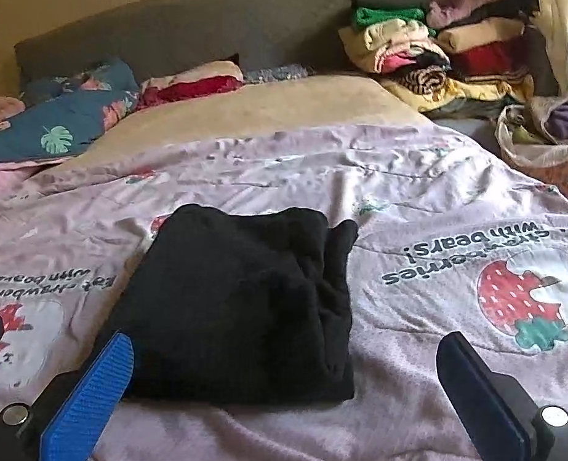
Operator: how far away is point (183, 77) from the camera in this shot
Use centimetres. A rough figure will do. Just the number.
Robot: 177
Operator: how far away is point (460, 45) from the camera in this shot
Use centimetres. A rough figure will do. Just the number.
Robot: 141
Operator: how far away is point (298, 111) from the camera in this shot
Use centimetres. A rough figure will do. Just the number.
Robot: 111
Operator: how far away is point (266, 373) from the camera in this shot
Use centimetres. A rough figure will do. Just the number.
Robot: 24
